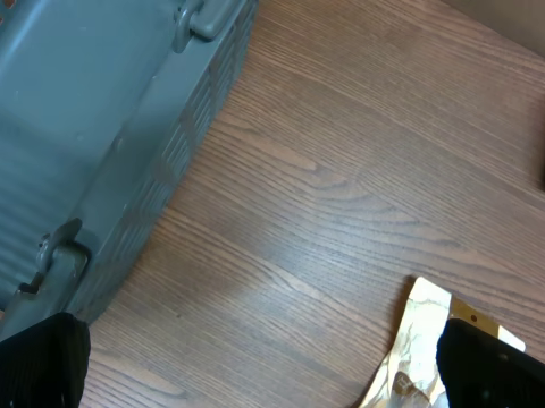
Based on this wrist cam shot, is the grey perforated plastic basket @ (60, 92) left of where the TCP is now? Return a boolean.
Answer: True
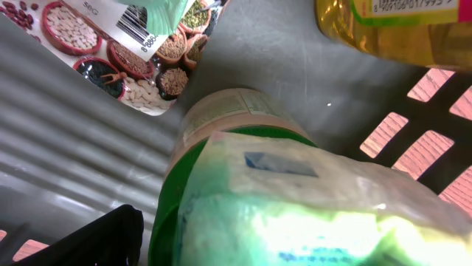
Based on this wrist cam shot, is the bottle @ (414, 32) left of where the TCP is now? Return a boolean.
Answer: False
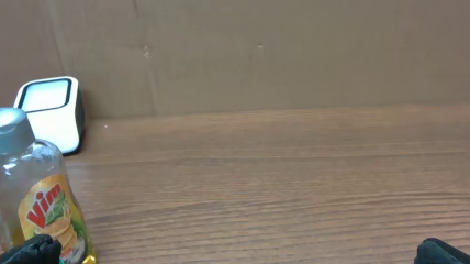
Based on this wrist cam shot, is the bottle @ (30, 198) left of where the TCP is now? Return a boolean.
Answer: True
